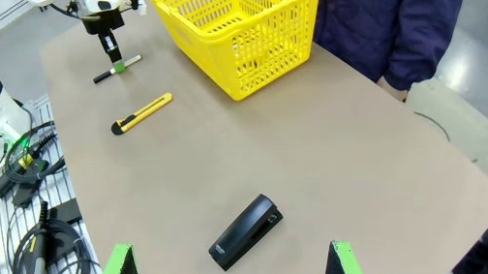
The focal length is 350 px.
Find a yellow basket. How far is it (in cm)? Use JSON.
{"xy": [236, 7], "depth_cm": 85.5}
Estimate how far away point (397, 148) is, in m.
0.54
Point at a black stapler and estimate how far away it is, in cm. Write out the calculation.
Location: (261, 215)
Edges: (215, 261), (273, 203)
Span in pixels = √((273 − 215)² + (261 − 203)²) = 82 px
Real span ≈ 11.3 cm
Distance from the camera = focal length × real span / span in pixels = 350 × 11.3 / 82 = 48.2 cm
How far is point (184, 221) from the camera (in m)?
0.55
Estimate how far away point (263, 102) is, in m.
0.67
